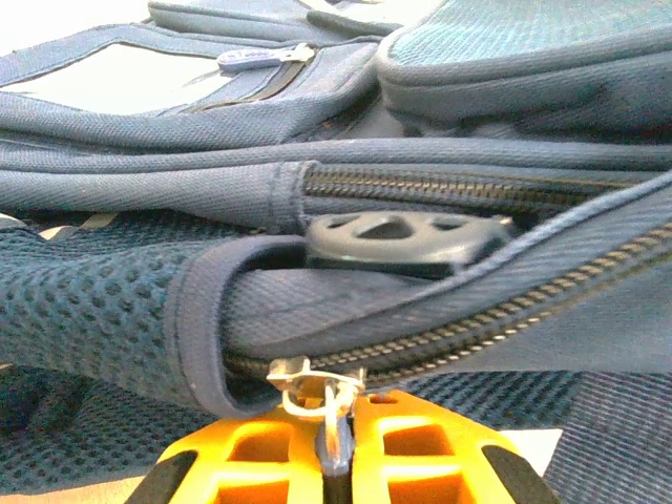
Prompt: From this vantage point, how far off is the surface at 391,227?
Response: 71 millimeters

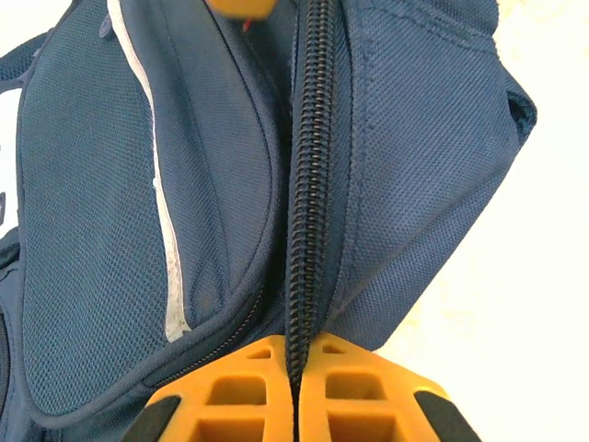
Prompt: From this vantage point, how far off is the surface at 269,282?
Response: 97 millimeters

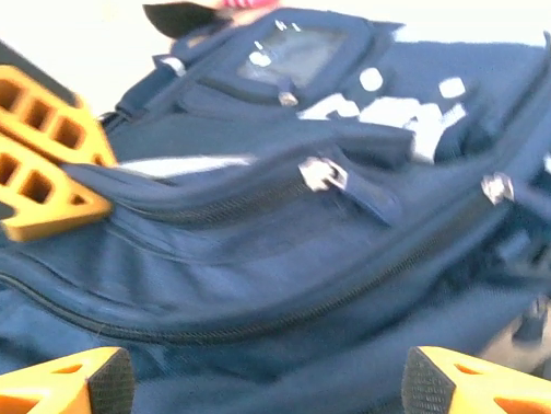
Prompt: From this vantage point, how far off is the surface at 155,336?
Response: 135 millimeters

